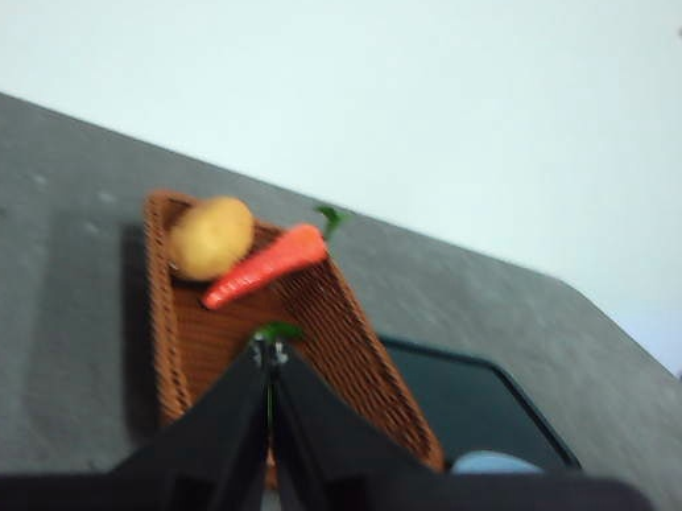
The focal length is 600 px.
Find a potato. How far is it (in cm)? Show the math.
Pixel: (211, 235)
Opposite edges: (193, 207), (227, 269)
Size in pixels = sqrt((227 - 193)^2 + (269 - 207)^2) = 71 px
Physical size ≈ 6.1 cm
Distance = focal length * physical size / size in pixels = 600 * 6.1 / 71 = 51.5 cm
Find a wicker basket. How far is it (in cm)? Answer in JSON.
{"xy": [199, 341], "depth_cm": 46.4}
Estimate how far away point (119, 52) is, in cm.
73.0
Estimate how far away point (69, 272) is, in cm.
47.8
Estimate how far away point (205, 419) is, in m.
0.09
